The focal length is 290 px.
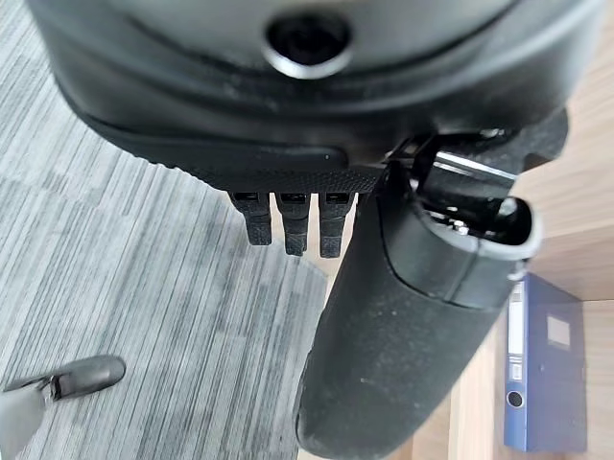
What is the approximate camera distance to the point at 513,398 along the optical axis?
18.22 inches

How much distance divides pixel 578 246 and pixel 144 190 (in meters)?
0.800

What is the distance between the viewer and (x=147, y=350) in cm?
60.3

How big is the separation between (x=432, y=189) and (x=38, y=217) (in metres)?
0.751

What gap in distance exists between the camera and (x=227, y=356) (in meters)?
0.678

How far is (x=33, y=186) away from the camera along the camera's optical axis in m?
0.557

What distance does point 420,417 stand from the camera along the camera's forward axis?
0.073 metres

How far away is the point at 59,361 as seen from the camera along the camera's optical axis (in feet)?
1.746

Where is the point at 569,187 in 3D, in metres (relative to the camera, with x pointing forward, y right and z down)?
(0.326, 0.278, -0.061)

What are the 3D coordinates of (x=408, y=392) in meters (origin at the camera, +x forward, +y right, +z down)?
(0.069, 0.021, 0.036)

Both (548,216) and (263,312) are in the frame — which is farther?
(263,312)

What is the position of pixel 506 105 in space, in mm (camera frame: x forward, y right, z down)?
(51, 32, -24)

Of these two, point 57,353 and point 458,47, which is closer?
point 458,47

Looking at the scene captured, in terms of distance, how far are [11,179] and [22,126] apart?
0.111m

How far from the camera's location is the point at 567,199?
0.340 metres

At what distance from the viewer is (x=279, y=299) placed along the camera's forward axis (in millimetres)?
765

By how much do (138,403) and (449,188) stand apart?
2.394 feet

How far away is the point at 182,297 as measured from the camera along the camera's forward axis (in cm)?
65.2

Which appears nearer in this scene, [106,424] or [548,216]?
[548,216]

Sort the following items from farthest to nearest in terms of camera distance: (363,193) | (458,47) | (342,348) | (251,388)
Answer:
(251,388) → (363,193) → (342,348) → (458,47)

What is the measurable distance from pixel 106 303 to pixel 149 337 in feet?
0.355

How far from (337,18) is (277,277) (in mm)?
751

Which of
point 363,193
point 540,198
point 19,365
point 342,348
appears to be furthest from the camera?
point 19,365
